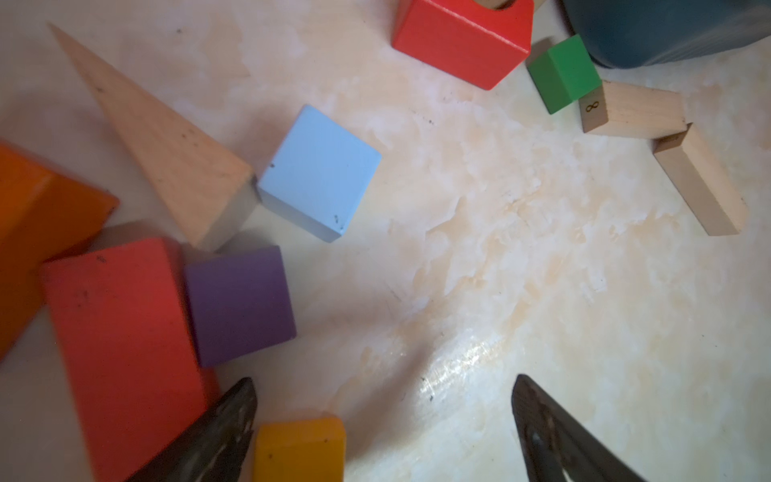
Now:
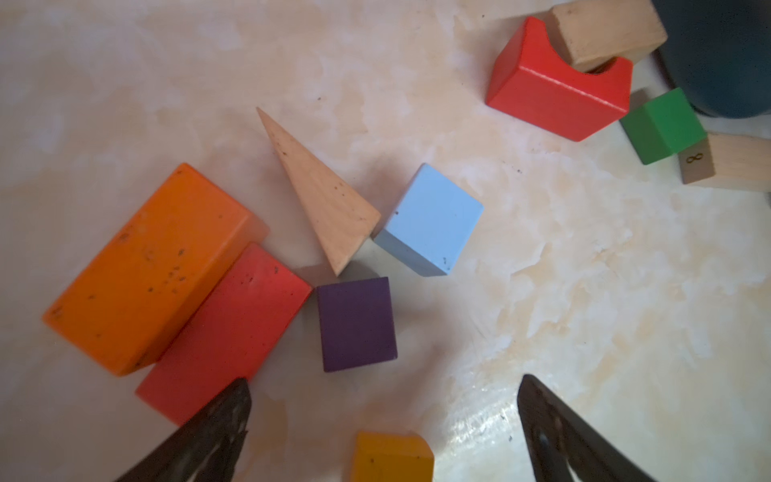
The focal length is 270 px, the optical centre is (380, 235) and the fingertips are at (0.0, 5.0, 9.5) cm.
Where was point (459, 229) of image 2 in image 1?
[352, 182]
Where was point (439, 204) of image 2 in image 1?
[327, 153]
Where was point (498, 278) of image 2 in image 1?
[414, 238]
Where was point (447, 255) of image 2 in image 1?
[339, 213]
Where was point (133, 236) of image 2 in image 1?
out of view
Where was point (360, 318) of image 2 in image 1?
[244, 297]
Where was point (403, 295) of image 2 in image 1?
[305, 266]
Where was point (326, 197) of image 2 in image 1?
[171, 148]
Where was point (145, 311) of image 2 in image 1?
out of view
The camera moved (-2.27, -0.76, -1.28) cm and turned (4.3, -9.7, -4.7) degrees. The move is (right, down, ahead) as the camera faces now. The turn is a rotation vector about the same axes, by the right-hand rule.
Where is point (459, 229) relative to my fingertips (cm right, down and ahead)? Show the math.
Same point in image 1: (352, 182)
Lens distortion: small
With the camera's turn undone = (352, 182) rotated by (-4.3, 9.7, 4.7) degrees = (401, 203)
Shift in x = 401 - 459 = -58 px
Pixels from centre = 401 - 380 = 21 px
Depth = (focal length × move right - pixels from centre × move ahead) / shift = (270 × (-2.27) - 21 × (-1.28)) / (-58) = (-612.9 - (-26.88)) / (-58) = -586.02 / (-58) = 10.1 cm
Right of the camera = (x - centre x) × depth / focal length = (459 - 380) × 10.1 / 270 = 3.0 cm
Down from the camera = (y - centre y) × depth / focal length = (229 - 235) × 10.1 / 270 = -0.2 cm
From the fingertips = (right, down, depth) - fingertips = (3.0, -0.2, 10.1) - (0.0, 5.0, 9.5) = (3.0, -5.2, 0.6) cm
Between the fingers? no
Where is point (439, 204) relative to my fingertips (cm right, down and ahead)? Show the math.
Same point in image 1: (327, 153)
Lens distortion: small
With the camera's turn undone = (327, 153) rotated by (-4.3, 9.7, 4.7) degrees = (380, 174)
Shift in x = 380 - 439 = -59 px
Pixels from centre = 380 - 380 = 0 px
Depth = (focal length × move right - pixels from centre × move ahead) / shift = (270 × (-2.27) - 0 × (-1.28)) / (-59) = (-612.9 - 0) / (-59) = -612.9 / (-59) = 10.4 cm
Right of the camera = (x - centre x) × depth / focal length = (439 - 380) × 10.4 / 270 = 2.3 cm
Down from the camera = (y - centre y) × depth / focal length = (204 - 235) × 10.4 / 270 = -1.2 cm
From the fingertips = (right, down, depth) - fingertips = (2.3, -1.2, 10.4) - (0.0, 5.0, 9.5) = (2.3, -6.2, 0.9) cm
Between the fingers? no
